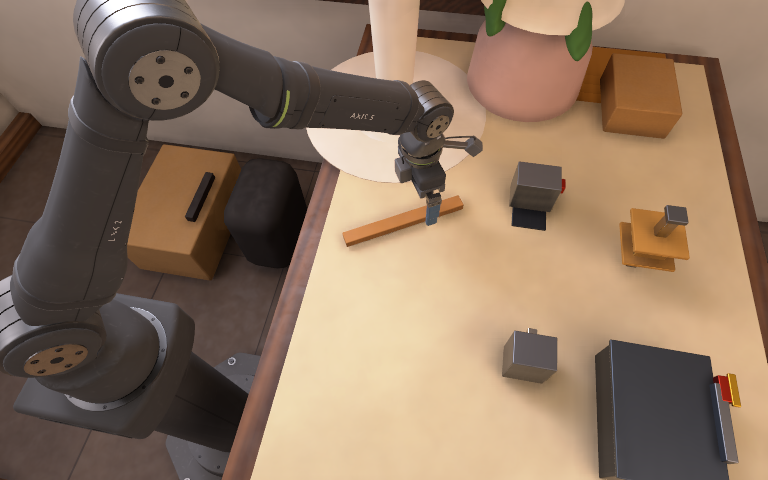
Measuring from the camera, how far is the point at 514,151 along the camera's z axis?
1.07 m

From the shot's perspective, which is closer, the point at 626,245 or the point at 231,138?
the point at 626,245

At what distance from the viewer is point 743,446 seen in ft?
2.48

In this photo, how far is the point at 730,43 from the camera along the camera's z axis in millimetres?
1254

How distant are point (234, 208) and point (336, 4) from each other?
70.0 cm

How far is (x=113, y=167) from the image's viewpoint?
0.46 m

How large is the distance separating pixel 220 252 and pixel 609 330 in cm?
142.1

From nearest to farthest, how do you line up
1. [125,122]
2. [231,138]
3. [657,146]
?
[125,122] → [657,146] → [231,138]

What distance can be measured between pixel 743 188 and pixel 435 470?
890 millimetres

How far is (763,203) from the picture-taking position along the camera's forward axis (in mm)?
1758

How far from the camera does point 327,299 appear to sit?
35.46 inches

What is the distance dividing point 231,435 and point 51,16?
1.53 m

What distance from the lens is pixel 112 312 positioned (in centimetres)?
71.9

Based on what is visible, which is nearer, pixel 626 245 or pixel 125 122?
pixel 125 122

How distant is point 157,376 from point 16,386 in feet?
4.13

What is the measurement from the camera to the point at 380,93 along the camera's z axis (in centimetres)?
60.8

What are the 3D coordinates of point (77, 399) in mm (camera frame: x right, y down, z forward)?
(-486, 253, 742)

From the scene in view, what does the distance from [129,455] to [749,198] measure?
6.020ft

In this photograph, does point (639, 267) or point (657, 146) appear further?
point (657, 146)

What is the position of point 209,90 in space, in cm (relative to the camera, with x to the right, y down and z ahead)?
(-16.4, -14.1, 44.0)

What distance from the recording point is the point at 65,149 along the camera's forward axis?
0.46 meters

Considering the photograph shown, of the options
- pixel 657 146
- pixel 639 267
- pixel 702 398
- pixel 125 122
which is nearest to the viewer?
pixel 125 122

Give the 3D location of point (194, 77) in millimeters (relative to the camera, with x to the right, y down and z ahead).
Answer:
(-169, -145, 417)
